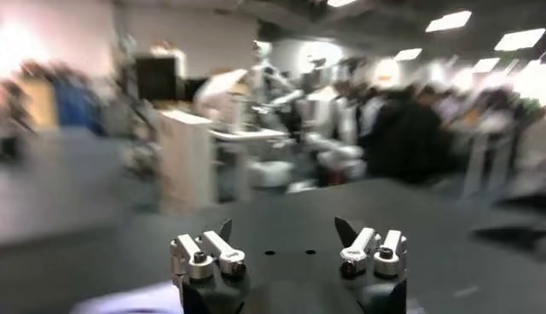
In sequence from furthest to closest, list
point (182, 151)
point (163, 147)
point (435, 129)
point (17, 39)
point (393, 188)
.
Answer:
point (17, 39) > point (435, 129) > point (163, 147) > point (182, 151) > point (393, 188)

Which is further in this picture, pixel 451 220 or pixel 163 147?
pixel 163 147

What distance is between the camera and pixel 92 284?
1.089 feet

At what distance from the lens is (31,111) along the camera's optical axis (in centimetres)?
538.7

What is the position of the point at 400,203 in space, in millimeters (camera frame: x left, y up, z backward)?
(-281, -93, -617)

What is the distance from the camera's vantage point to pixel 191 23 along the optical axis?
5985 mm

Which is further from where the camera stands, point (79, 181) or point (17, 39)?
point (17, 39)

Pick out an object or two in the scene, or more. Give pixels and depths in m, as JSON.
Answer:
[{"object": "shirt", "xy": [128, 300], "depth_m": 0.300}]

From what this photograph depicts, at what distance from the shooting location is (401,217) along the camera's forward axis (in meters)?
0.55

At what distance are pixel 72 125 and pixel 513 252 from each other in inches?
275.30

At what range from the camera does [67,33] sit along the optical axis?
5328 millimetres

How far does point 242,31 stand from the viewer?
6304 mm

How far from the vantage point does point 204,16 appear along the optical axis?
6.01 m

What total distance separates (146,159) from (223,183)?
3.309ft

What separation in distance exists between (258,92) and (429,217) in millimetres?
2554

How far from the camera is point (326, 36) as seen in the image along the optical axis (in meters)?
6.09

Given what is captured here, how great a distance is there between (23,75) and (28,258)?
22.063 ft

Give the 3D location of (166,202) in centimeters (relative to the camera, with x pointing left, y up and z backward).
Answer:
(66.3, -25.8, -175.6)
